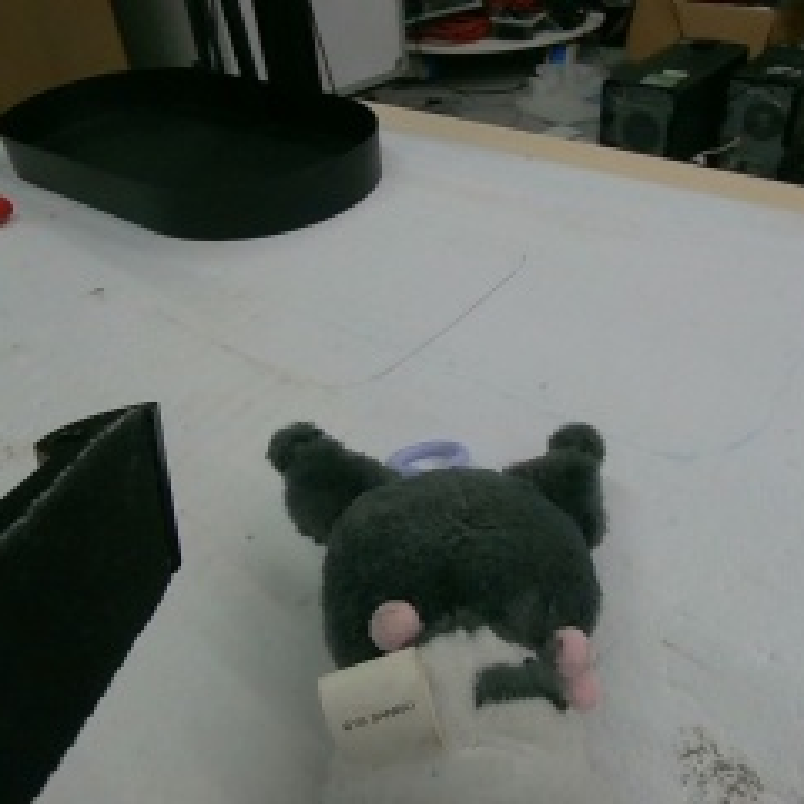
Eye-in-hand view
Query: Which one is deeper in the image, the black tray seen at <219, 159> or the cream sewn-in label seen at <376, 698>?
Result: I'd go with the black tray.
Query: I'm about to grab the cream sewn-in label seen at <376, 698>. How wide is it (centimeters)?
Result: The cream sewn-in label seen at <376, 698>: about 1.7 cm.
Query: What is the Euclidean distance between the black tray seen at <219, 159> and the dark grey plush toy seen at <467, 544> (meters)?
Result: About 0.406 m, straight-line.
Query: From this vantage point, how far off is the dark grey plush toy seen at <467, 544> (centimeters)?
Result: Approximately 15.2 cm.
